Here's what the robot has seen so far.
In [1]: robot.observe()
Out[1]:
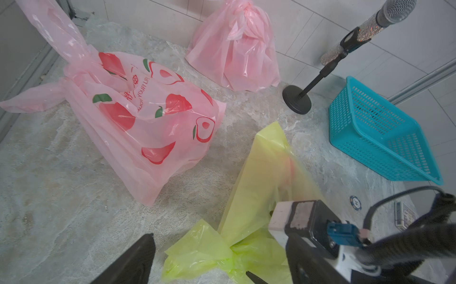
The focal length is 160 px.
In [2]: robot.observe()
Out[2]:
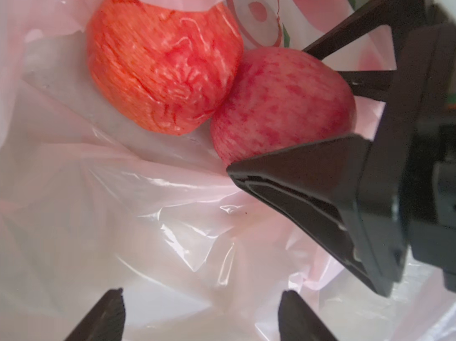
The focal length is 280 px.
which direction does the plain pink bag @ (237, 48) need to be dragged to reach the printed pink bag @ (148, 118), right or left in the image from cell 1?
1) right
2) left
2
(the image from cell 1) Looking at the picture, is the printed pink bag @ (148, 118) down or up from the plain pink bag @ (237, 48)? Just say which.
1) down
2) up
1
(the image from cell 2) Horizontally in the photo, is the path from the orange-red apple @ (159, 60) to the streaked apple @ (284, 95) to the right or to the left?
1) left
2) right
2
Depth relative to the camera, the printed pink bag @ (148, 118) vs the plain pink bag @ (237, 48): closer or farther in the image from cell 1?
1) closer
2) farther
1
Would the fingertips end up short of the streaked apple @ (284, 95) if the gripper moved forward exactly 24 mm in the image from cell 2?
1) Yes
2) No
1
